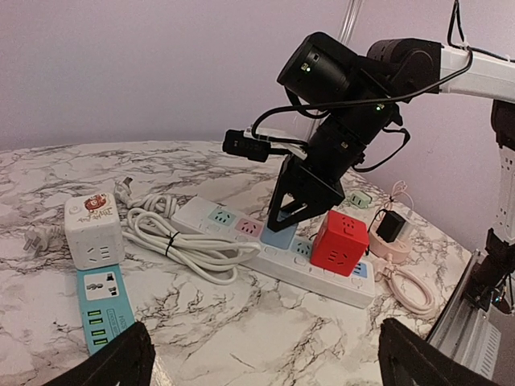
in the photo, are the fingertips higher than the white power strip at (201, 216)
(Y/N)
N.
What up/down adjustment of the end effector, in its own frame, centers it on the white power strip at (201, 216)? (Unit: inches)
Down: 3.7 inches.
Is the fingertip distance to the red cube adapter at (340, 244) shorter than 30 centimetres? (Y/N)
Y.
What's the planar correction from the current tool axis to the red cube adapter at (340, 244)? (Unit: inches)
Right: 3.8 inches, then down: 4.0 inches.
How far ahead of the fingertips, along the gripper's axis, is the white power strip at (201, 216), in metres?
Approx. 0.271 metres.
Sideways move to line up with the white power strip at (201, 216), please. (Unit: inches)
Left: 3.5 inches.
